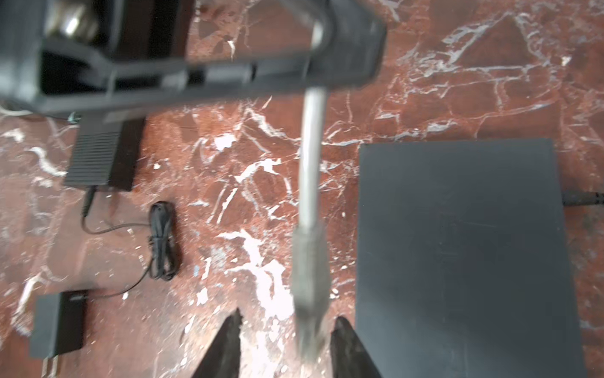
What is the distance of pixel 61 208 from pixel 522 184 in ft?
1.364

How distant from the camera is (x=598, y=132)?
7.12 inches

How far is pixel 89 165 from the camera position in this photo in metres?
0.270

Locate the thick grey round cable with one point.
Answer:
(315, 137)

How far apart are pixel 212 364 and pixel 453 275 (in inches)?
5.51

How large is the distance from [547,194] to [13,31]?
21.9 cm

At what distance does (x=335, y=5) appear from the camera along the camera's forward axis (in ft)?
0.215

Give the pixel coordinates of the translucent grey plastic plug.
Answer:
(308,283)

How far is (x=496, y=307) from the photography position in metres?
0.160

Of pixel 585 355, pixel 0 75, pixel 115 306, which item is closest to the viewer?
pixel 0 75

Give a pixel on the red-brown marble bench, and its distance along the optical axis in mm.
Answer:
(504, 39), 205 mm

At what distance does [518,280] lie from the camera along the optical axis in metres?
0.159

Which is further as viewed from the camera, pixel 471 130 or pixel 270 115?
pixel 270 115

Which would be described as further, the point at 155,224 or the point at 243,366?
the point at 155,224

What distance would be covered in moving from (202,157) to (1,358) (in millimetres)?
292

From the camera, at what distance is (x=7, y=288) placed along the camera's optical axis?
31.1cm

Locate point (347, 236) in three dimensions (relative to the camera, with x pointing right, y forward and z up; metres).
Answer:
(0.031, 0.212, -0.031)

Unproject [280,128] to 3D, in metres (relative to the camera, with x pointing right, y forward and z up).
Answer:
(-0.020, 0.245, 0.049)

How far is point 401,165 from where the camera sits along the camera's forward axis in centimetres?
18.5

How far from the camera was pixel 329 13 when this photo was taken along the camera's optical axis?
6.6cm
